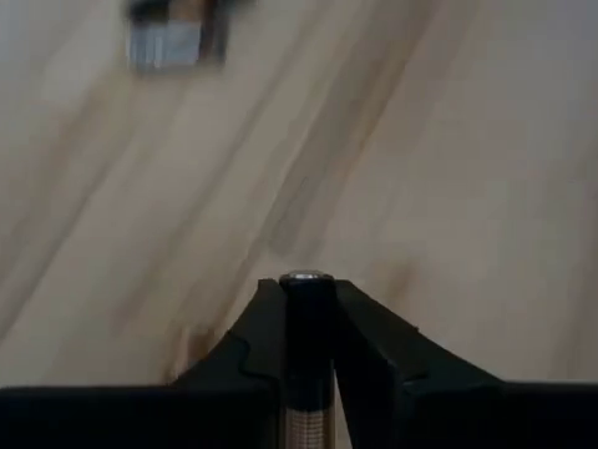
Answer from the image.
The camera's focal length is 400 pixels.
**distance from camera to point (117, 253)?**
6.1in

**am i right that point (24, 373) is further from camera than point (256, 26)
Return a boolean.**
False

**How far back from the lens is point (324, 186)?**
7.0in

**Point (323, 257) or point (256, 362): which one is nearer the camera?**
Point (256, 362)

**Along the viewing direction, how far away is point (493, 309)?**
7.0in

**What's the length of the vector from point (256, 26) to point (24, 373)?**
6.9in

